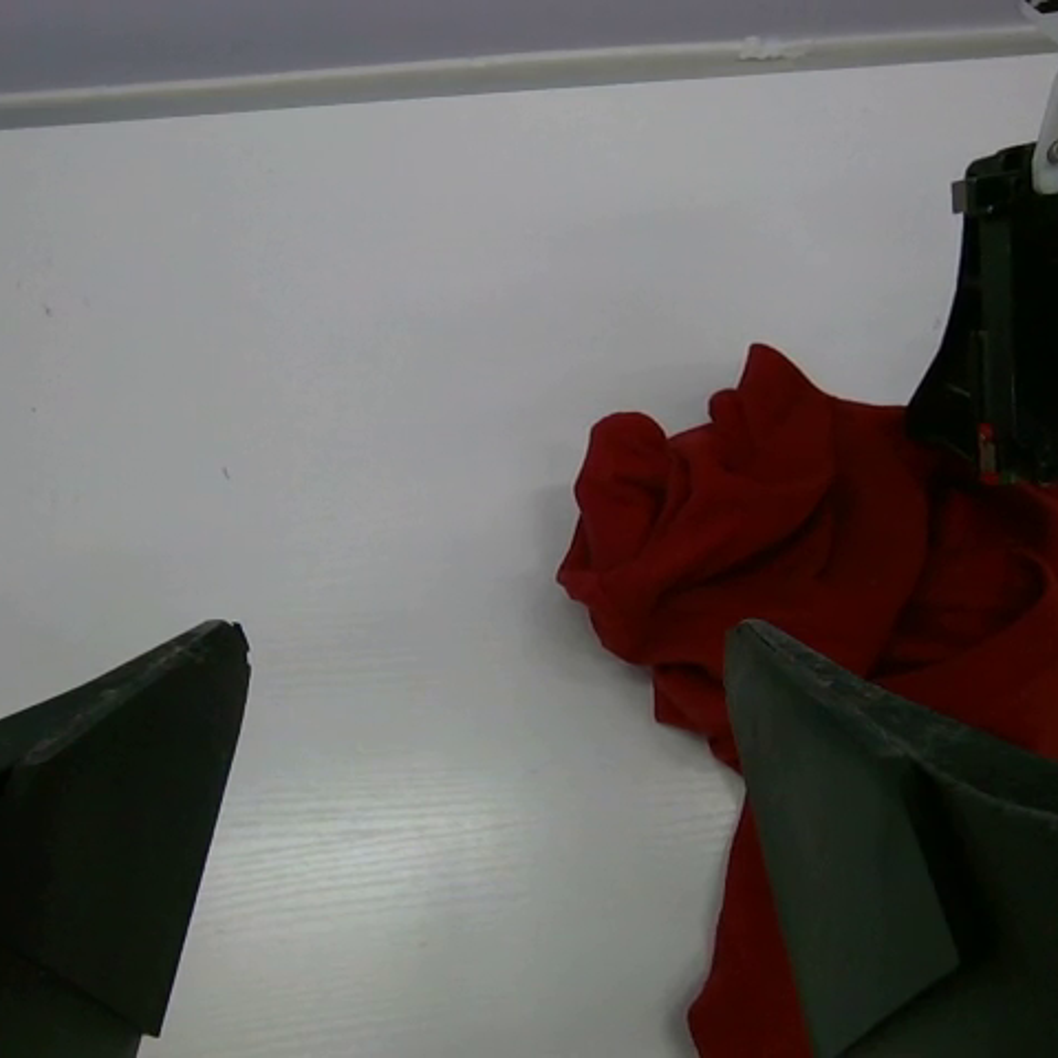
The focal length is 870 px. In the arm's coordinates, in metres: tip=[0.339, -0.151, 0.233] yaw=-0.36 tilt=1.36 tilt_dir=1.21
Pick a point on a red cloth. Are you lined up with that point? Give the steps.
Red cloth: pixel (1030, 611)
Spot straight below the gripper: (506, 830)
Error right in the image ≈ 0.181 m
Error up in the image ≈ 0.058 m
Image right, in the arm's axes = (cos(yaw), sin(yaw)) = (cos(-0.36), sin(-0.36)) = (0.936, -0.352)
Image up, in the arm's axes = (-sin(yaw), cos(yaw)) = (0.352, 0.936)
Move = error right * image right + error up * image up = 0.181 * (0.936, -0.352) + 0.058 * (0.352, 0.936) = (0.190, -0.009) m
Goal = tip + move = (0.339, -0.151) + (0.190, -0.009) = (0.529, -0.160) m
Distance to move = sqrt(0.190^2 + (-0.009)^2) = 0.190 m
Lined up (within 0.02 m)? 0.190 >= 0.02, so no
